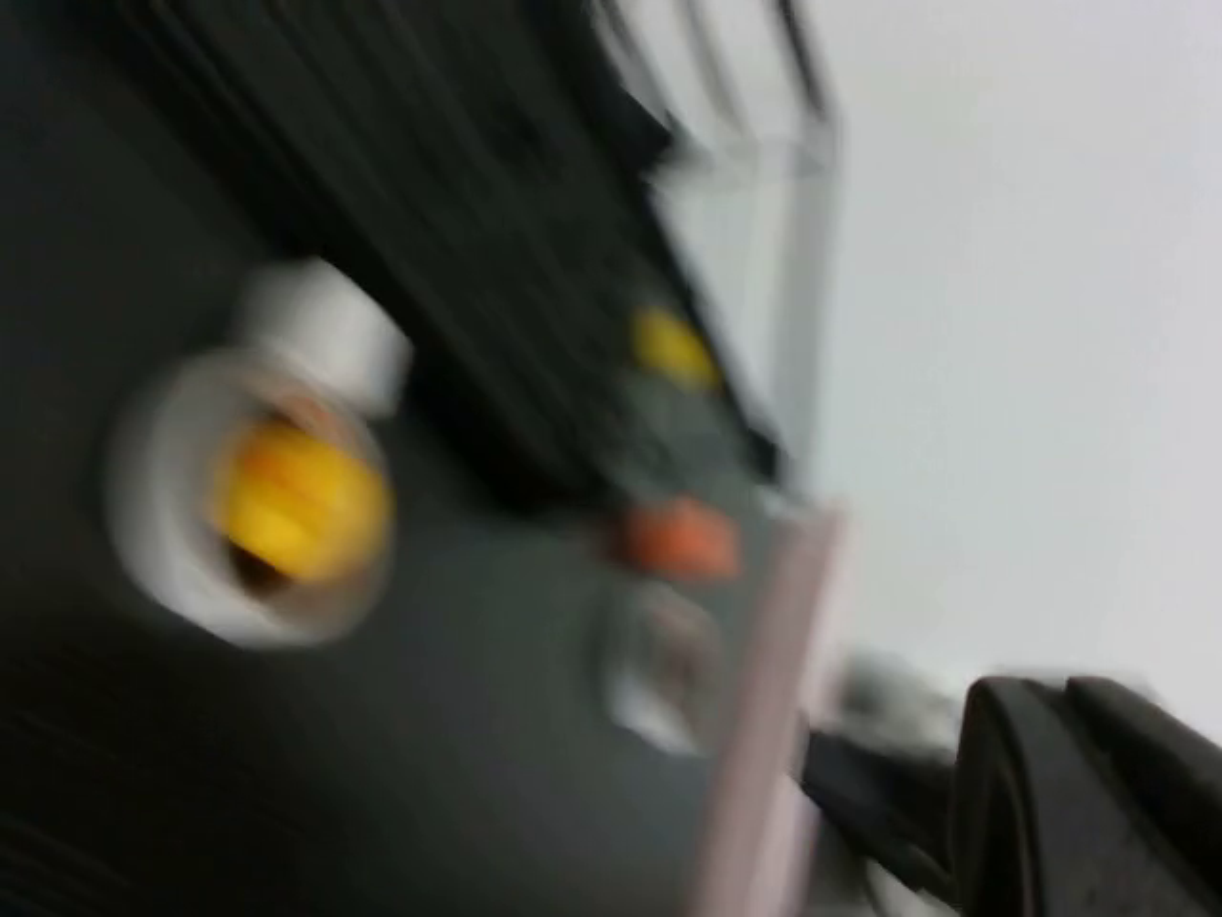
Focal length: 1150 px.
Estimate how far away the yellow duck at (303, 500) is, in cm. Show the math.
Real size ≈ 5.0 cm
Opposite edges: (264, 562), (339, 447)
Size in the image = √((339 - 264)² + (562 - 447)²) = 137 px
Distance from the camera = focal length · real size / size in the image = 1150 · 5.0 / 137 = 42.0 cm
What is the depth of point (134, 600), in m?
0.363
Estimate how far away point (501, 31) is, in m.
0.615
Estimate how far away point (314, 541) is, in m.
0.420
